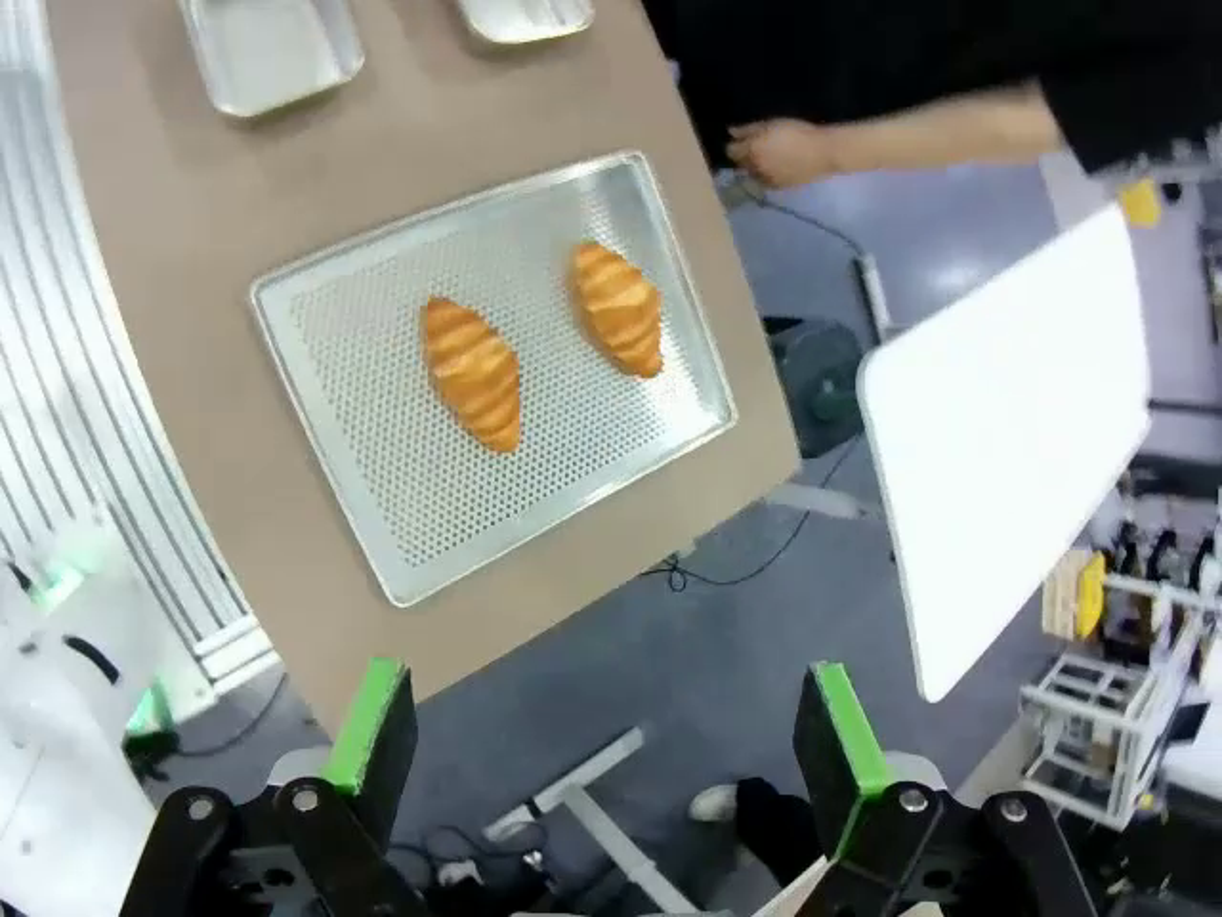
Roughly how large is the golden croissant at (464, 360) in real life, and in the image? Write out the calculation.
True size ≈ 13.3 cm
Edges: (422, 310), (520, 427)
Apparent size = sqrt((520 - 422)^2 + (427 - 310)^2) = 153 px
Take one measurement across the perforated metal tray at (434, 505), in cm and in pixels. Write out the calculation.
True size ≈ 30.9 cm
Edges: (436, 209), (574, 511)
Apparent size = sqrt((574 - 436)^2 + (511 - 209)^2) = 332 px
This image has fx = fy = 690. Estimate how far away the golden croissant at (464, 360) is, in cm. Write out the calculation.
Depth = focal length * true size / apparent size = 690 * 13.3 / 153 = 60.0 cm
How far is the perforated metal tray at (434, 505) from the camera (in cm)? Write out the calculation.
Depth = focal length * true size / apparent size = 690 * 30.9 / 332 = 64.2 cm
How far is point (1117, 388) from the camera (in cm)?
133.0
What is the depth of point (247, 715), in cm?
132.0
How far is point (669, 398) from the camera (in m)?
0.70
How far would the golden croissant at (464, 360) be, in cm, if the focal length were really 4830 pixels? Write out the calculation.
Depth = focal length * true size / apparent size = 4830 * 13.3 / 153 = 419.9 cm
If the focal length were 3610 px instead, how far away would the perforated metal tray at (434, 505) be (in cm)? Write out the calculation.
Depth = focal length * true size / apparent size = 3610 * 30.9 / 332 = 336.0 cm
